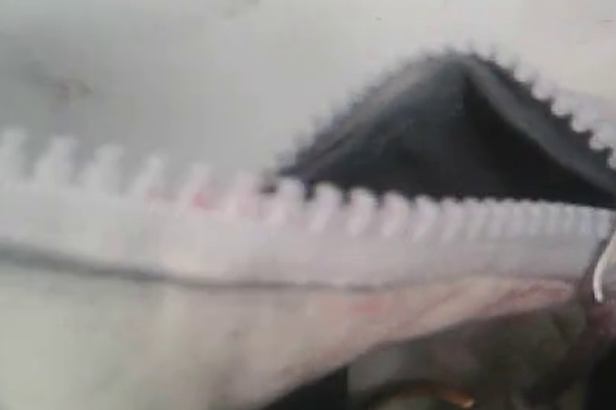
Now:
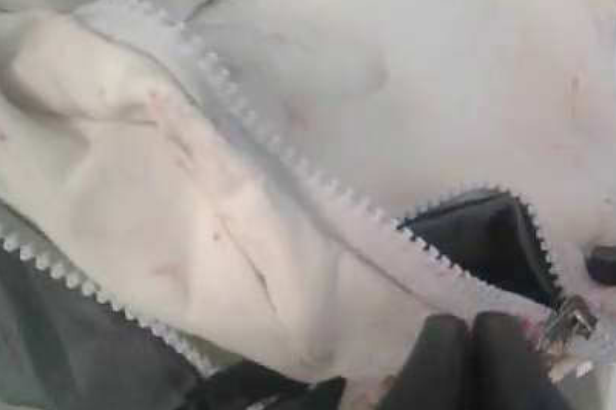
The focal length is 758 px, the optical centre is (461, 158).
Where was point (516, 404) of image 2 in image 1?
on the gripper
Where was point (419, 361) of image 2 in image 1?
on the gripper
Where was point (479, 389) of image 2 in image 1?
on the gripper
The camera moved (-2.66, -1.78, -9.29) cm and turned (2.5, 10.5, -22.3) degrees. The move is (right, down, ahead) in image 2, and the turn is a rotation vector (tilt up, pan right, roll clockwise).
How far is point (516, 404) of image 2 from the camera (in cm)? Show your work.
Same point in image 1: it moves with the camera, so can't triangulate
Depth by eye ≈ 8.7 cm
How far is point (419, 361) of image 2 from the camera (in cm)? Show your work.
Same point in image 1: it moves with the camera, so can't triangulate
Depth by eye ≈ 9.7 cm
